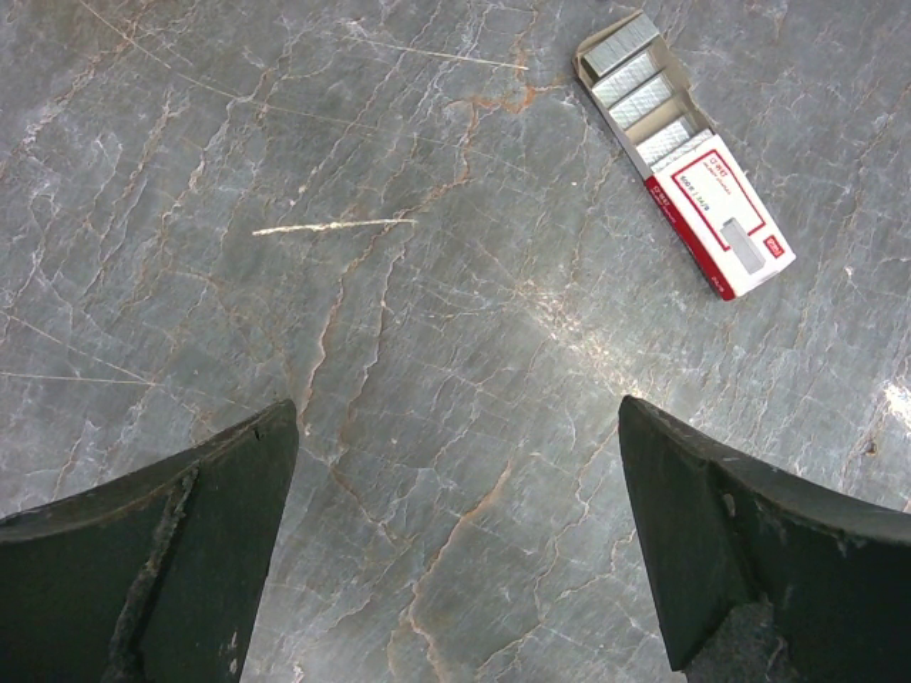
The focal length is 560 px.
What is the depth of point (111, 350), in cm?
22.7
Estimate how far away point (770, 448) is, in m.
0.269
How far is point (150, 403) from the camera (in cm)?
22.9
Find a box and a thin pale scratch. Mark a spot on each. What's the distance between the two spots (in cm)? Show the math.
Box: at (628, 70), depth ~ 26.0 cm
Thin pale scratch: at (380, 221), depth ~ 24.5 cm
Offset in the image plane ~ 13.6 cm
Depth offset = 26.0 - 24.5 = 1.5 cm
Straight-line distance = sqrt(offset in the image plane**2 + depth offset**2) = sqrt(13.6**2 + 1.5**2) = 13.7 cm
